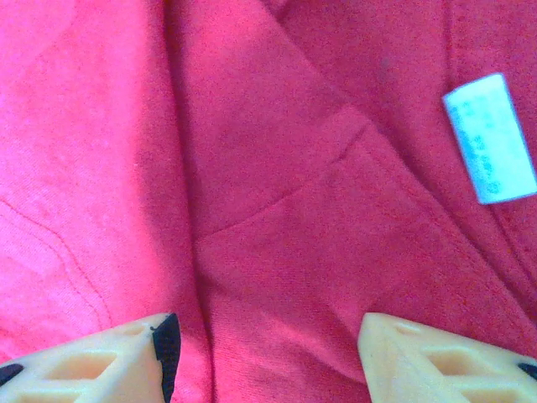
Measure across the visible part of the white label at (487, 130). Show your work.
Real size ≈ 2.7 cm
Endpoints: (471, 82), (510, 199)
Size in pixels = √((510 − 471)² + (199 − 82)²) = 123 px
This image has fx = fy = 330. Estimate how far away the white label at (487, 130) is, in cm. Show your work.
Depth = focal length × real size ÷ size in pixels = 330 × 2.7 ÷ 123 = 7.2 cm
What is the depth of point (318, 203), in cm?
8.9
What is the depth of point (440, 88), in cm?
7.7
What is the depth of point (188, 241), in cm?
10.0
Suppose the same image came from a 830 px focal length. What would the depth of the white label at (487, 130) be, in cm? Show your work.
Depth = focal length × real size ÷ size in pixels = 830 × 2.7 ÷ 123 = 18.2 cm
